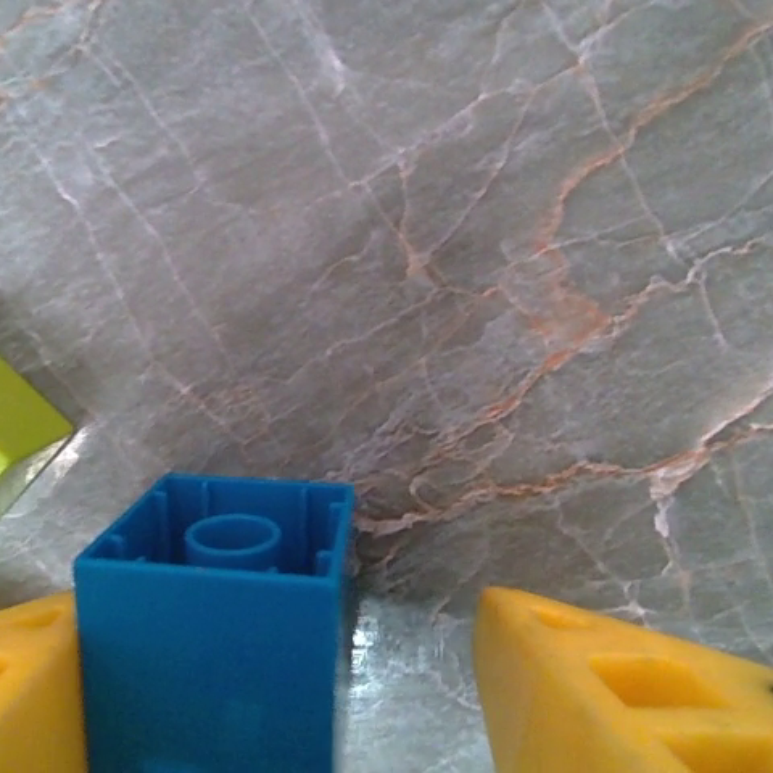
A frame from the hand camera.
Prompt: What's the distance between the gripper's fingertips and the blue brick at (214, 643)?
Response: Roughly 2.6 centimeters.

